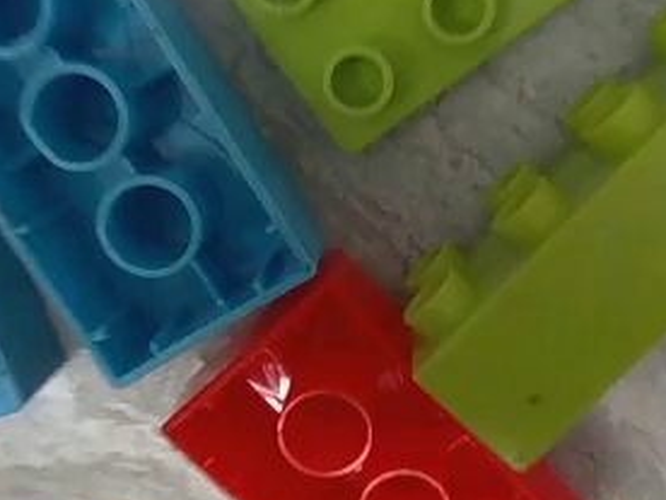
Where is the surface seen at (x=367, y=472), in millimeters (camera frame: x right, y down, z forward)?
(5, 30, 128)

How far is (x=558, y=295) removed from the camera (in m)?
0.11

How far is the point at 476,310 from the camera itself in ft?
0.37

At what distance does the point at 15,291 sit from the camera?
0.14 metres

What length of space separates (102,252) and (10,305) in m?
0.02

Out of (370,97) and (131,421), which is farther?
(131,421)

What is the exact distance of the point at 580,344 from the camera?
0.365 feet

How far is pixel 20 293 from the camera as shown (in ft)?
0.45

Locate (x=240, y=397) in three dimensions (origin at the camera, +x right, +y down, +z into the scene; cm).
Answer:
(-1.2, 2.0, 12.6)

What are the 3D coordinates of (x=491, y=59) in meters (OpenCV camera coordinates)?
(0.023, -0.027, 0.136)

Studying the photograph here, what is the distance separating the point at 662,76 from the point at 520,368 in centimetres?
4.2

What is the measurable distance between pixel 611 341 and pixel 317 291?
37 mm

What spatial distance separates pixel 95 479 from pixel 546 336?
8.2 centimetres

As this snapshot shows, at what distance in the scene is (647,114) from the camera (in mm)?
109

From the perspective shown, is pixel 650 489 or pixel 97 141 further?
pixel 650 489

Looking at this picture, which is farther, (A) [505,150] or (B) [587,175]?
(A) [505,150]

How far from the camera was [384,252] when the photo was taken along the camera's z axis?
14.3cm

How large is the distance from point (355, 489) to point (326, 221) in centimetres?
4.0

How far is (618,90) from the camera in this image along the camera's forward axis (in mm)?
117

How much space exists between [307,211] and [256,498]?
0.04 m

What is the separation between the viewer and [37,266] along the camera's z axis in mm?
121
